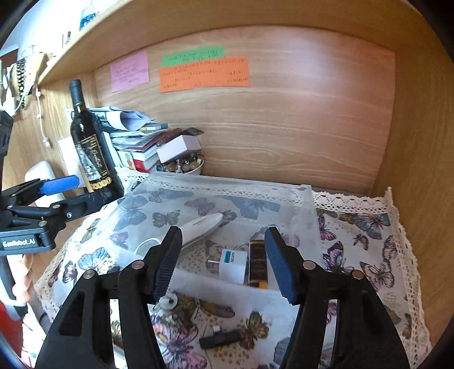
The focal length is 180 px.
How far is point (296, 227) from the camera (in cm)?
25.9
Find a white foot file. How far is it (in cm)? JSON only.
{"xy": [199, 228], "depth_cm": 24.2}
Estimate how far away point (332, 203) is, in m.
0.281
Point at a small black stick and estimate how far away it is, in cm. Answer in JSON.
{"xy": [220, 338], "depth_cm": 13.4}
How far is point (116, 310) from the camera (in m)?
0.153
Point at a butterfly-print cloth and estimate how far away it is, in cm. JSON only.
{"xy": [366, 244], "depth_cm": 20.2}
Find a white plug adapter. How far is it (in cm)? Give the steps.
Position in the image: (233, 265)
Edge pixels: (218, 266), (246, 267)
Size in the image = sqrt((246 - 218)^2 + (267 - 266)^2) = 28 px
True size: about 2.9 cm
Depth = focal length * true size / size in the image = 180 * 2.9 / 28 = 18.6 cm
